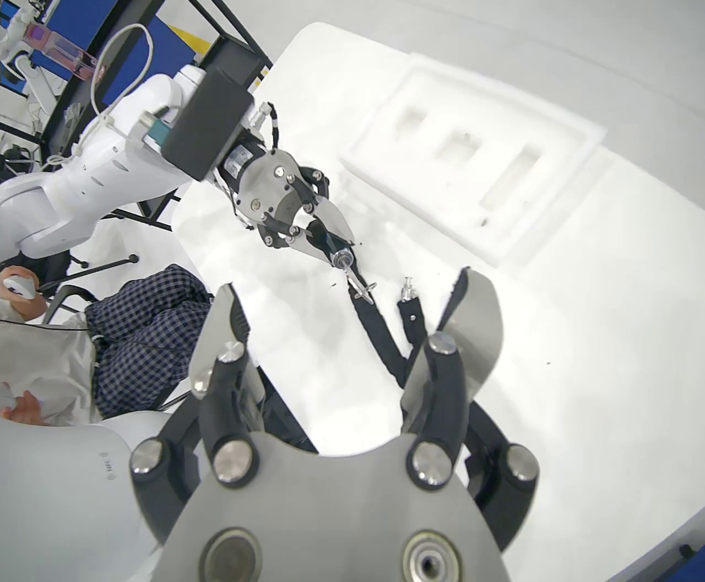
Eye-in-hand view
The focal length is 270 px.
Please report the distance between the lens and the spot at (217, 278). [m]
0.571 m
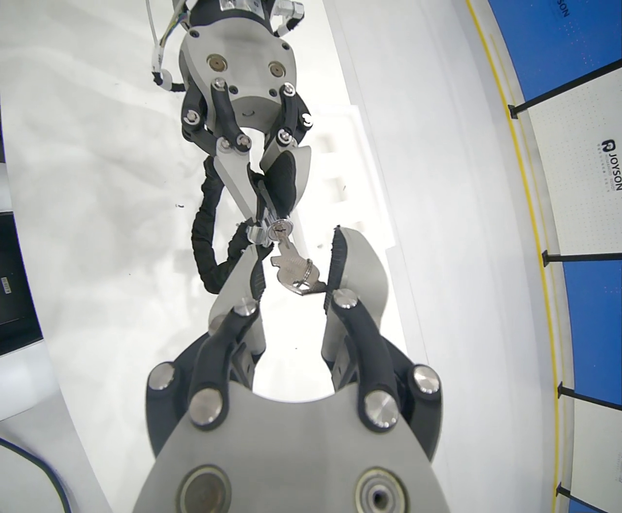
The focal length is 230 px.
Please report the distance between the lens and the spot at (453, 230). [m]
1.570 m
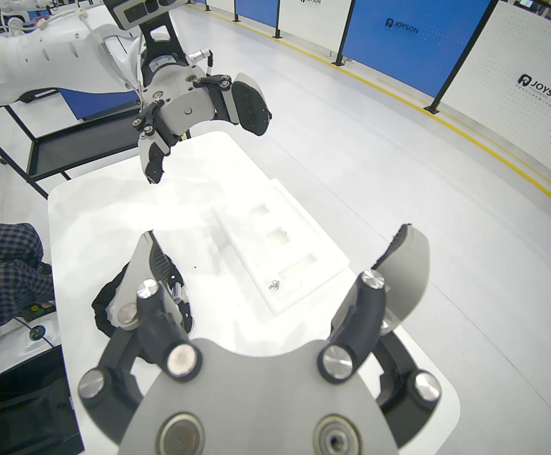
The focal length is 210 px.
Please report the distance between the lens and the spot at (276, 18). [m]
3.102 m
